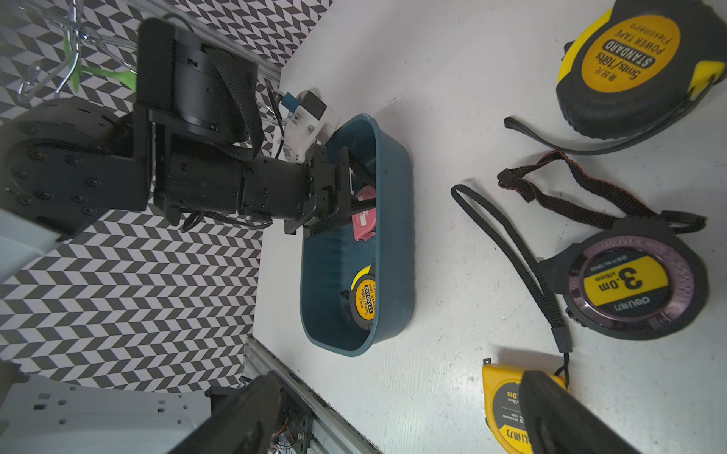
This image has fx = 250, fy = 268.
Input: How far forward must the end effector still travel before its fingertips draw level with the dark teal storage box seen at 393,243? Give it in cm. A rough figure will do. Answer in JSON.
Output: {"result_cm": 16}
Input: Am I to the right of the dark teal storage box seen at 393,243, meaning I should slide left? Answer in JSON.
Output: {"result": false}
